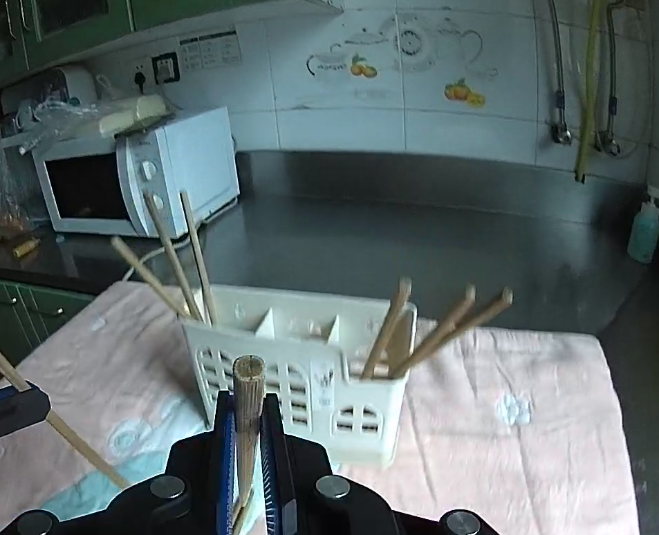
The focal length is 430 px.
1. Give the depth of the surface at (x=205, y=297) relative to the camera. Give it in mm. A rough figure will do. Just the number.
377
2. Which object lies further away from the lens, the steel counter @ (x=416, y=222) or the surface at (x=503, y=505)?
steel counter @ (x=416, y=222)
3. What distance separates the surface at (x=90, y=81) from the camera in mm? A rough figure will do. Just the number.
1038
4. Based on this photo, what's the distance between the surface at (x=216, y=168) and the steel counter @ (x=416, y=222) in mm? A rough figure will do. Just the number.
488
5. Of the surface at (x=555, y=452) and the surface at (x=220, y=196), which one is farther from the camera?
surface at (x=220, y=196)
6. Tell me how far into the scene the surface at (x=216, y=168) sits, measured from the camera. Give it in mm. A rough figure will do. Just the number.
991
7. Guess how far the surface at (x=14, y=281) is from the lens. Give it in mm. A rough figure will do. Just the number.
845
8. Estimate the real-world distance between the surface at (x=503, y=505) and the surface at (x=205, y=297). Give it in mm. A rough figure will do. Just the number.
338
